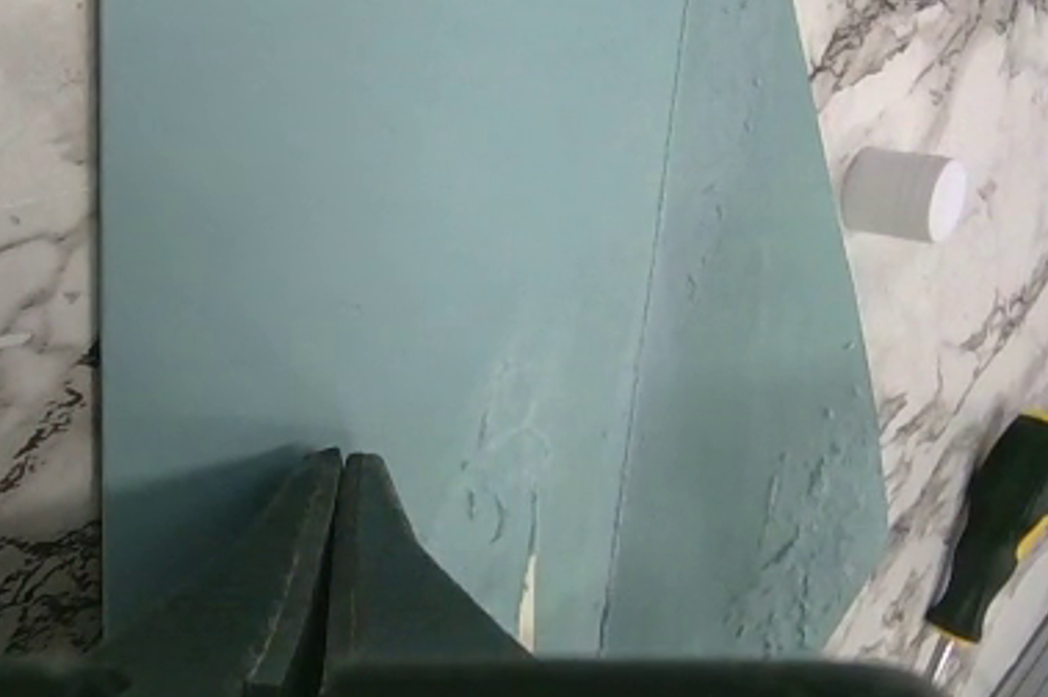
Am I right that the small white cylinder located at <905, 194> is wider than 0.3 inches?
yes
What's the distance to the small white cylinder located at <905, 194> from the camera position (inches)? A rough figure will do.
10 inches
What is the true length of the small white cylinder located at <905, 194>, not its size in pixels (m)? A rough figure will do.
0.03 metres
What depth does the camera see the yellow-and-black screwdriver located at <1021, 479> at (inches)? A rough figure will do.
14 inches
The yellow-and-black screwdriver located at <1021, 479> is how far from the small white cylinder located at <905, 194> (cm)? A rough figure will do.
18 centimetres
